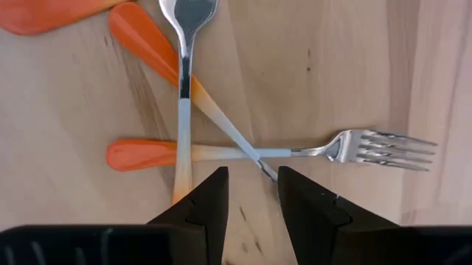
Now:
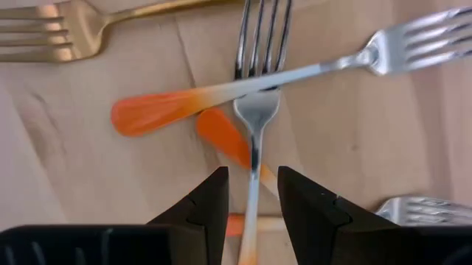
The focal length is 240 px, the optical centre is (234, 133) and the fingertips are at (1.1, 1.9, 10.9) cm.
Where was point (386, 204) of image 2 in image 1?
[338, 136]
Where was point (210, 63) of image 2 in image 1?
out of view
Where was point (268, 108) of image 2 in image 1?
[204, 10]
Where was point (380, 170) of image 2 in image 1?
[335, 98]
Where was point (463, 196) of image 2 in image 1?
[417, 129]
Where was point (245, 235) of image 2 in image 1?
[178, 166]
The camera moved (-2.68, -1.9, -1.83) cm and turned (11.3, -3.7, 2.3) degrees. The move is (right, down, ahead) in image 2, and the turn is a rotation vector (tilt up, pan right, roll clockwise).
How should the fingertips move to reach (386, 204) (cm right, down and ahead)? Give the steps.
Same point in image 1: (338, 136)
Lens distortion: small
Corrected for the turn = (338, 136) rotated by (-11.3, 3.7, -2.3) degrees = (360, 180)
Disparity in x = 360 - 386 = -26 px
Pixels from centre = 360 - 234 = 126 px
Depth = (focal length * move right - pixels from centre * move ahead) / disparity = (240 * (-2.68) - 126 * (-1.83)) / (-26) = (-643.2 - (-230.58)) / (-26) = -412.62 / (-26) = 15.9 cm
Right of the camera: about 10.3 cm
Down from the camera: about 4.7 cm
Offset = (right, down, depth) - fingertips = (10.3, 4.7, 15.9) - (1.1, 1.9, 10.9) = (9.2, 2.8, 5.0) cm
Between the fingers? no
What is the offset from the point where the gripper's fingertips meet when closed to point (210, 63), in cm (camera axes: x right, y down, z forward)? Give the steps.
Same point in image 1: out of view, so can't triangulate
Depth: about 12.5 cm
Right of the camera = (x - centre x) * depth / focal length = (210 - 234) * 12.5 / 240 = -1.2 cm
Down from the camera = (y - centre y) * depth / focal length = (63 - 133) * 12.5 / 240 = -3.6 cm
Offset = (right, down, depth) - fingertips = (-1.2, -3.6, 12.5) - (1.1, 1.9, 10.9) = (-2.3, -5.5, 1.6) cm
Between the fingers? no
